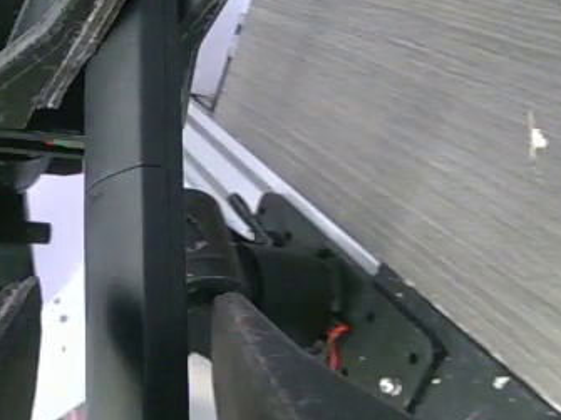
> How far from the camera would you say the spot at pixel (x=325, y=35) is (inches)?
20.4 in
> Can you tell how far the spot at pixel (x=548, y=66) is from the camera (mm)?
368 mm
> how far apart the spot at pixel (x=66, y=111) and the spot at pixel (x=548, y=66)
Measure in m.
0.258 m
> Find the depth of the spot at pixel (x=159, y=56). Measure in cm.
13.8 cm
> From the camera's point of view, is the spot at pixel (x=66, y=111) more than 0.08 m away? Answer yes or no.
yes
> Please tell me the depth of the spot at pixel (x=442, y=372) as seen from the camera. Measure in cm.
39.4 cm
